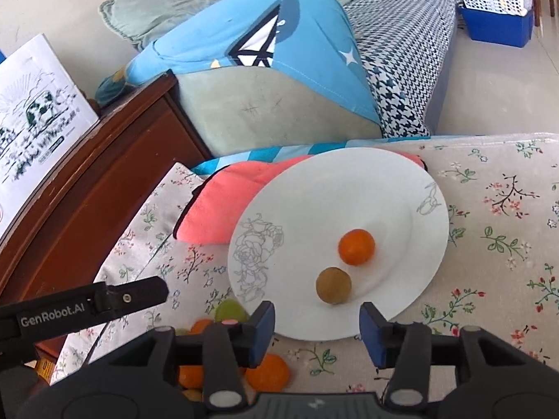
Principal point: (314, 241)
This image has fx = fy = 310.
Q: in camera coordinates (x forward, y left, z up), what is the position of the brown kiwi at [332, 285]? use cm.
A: (22.3, -1.3, -3.6)
